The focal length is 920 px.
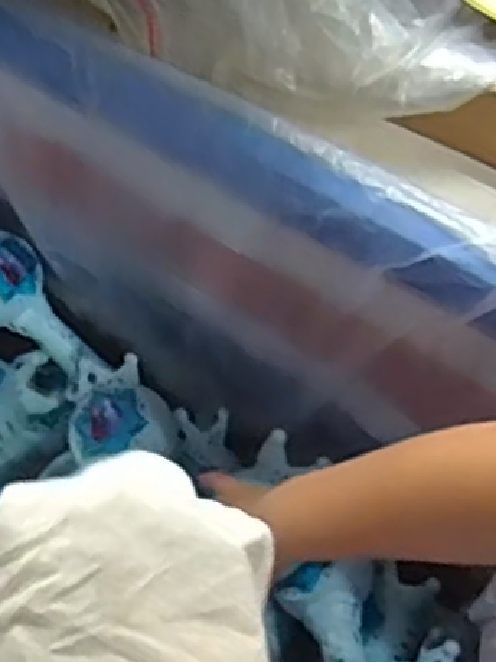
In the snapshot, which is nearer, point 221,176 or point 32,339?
point 221,176

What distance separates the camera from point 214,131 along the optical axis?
52.7cm

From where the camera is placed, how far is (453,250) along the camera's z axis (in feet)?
1.58

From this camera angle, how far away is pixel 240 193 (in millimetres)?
540

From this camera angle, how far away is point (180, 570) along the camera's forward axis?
0.31 m

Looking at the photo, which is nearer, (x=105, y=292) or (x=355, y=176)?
(x=355, y=176)

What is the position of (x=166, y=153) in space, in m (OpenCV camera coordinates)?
(-0.050, -0.108, 0.555)

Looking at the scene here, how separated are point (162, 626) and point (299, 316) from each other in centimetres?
32.7

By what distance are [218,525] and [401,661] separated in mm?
385

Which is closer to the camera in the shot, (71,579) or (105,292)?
(71,579)

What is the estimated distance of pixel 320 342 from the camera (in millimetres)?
610

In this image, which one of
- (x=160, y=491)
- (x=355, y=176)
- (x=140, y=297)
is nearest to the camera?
(x=160, y=491)

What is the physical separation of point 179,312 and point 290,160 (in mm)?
228

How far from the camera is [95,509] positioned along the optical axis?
314mm

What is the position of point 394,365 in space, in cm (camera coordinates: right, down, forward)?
(9.1, 2.1, 57.7)

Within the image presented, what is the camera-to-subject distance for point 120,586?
30.4 centimetres

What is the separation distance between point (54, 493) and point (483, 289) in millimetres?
262

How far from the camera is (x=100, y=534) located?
0.31m

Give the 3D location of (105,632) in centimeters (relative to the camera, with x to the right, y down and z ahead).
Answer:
(-4.5, 9.5, 29.4)

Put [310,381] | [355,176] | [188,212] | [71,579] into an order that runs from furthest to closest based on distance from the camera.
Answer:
[310,381]
[188,212]
[355,176]
[71,579]

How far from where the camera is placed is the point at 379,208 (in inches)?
19.20

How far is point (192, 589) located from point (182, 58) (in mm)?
337

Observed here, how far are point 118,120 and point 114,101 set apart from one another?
0.01m
